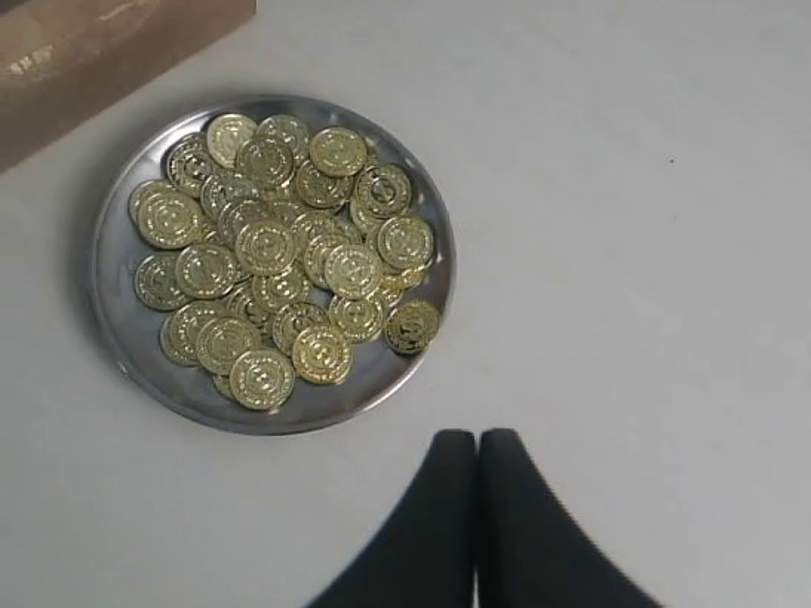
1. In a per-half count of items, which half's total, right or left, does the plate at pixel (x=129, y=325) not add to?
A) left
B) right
B) right
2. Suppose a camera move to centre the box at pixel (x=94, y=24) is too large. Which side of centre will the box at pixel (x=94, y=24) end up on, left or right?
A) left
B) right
B) right
